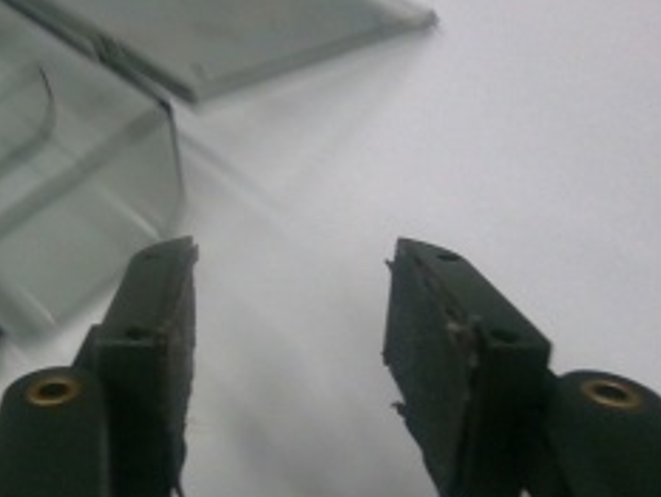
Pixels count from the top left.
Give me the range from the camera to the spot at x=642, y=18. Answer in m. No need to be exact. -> 0.25 meters
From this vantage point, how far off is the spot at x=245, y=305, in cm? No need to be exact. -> 16 centimeters
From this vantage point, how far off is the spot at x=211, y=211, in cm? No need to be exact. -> 18 centimeters
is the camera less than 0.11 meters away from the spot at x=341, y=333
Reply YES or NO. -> NO
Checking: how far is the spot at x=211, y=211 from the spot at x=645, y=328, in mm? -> 118 millimeters
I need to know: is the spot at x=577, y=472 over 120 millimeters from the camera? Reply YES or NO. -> NO
